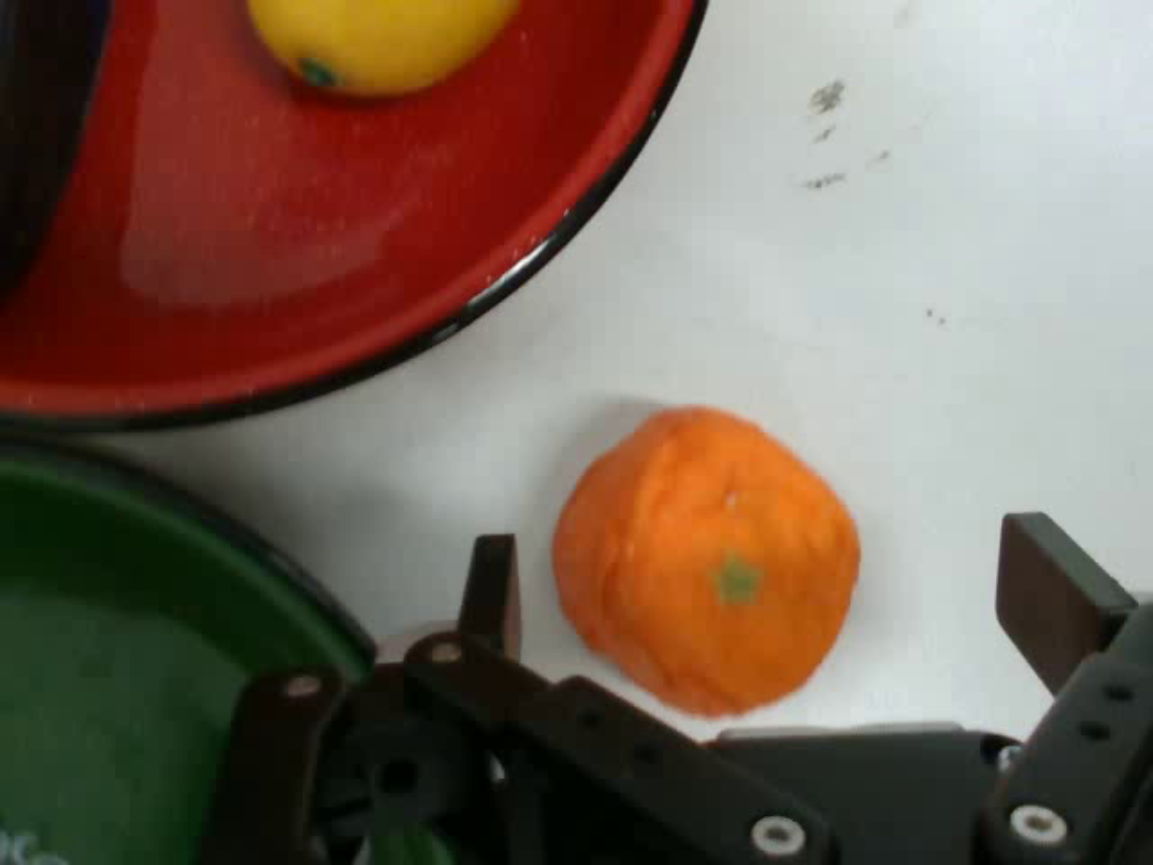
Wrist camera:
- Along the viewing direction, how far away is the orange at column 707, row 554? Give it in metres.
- Around 0.216 metres.
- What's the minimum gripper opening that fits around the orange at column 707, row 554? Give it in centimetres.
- Around 6.4 centimetres.
